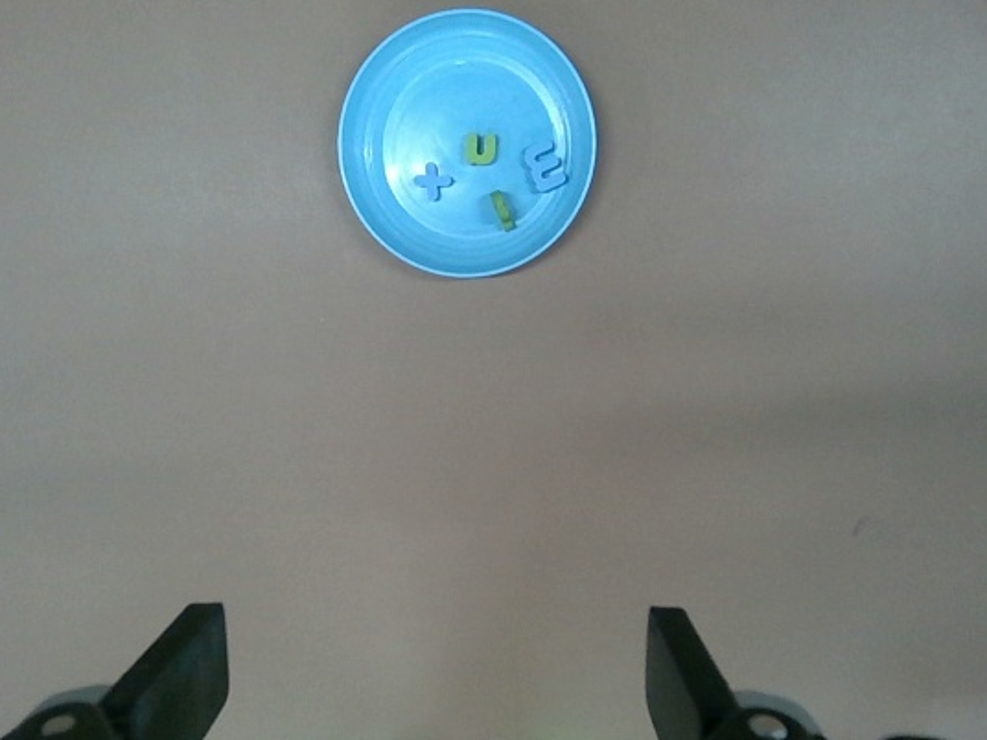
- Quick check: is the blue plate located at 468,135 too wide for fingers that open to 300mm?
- No
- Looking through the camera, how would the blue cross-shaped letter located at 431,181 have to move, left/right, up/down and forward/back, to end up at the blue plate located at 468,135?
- Right by 29mm; up by 35mm; back by 6mm
